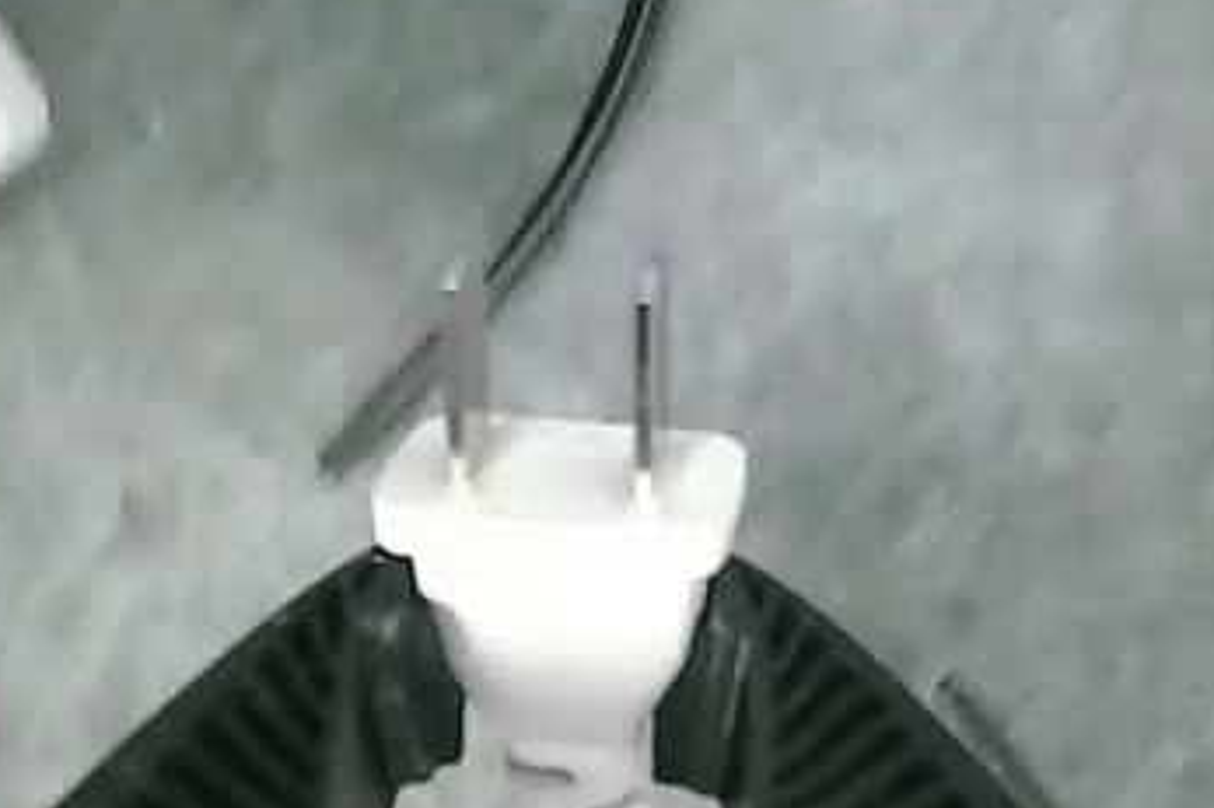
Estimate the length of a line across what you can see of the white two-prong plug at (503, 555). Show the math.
Real size ≈ 2.3 cm
Endpoints: (376, 521), (697, 609)
Apparent size = √((697 - 376)² + (609 - 521)²) = 333 px
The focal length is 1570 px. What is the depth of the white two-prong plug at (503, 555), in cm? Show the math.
Depth = focal length × real size / apparent size = 1570 × 2.3 / 333 = 10.8 cm
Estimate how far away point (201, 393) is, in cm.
17.9
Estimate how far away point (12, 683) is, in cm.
18.5
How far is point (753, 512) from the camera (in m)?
0.196
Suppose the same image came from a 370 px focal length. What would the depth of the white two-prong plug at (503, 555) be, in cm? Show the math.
Depth = focal length × real size / apparent size = 370 × 2.3 / 333 = 2.6 cm
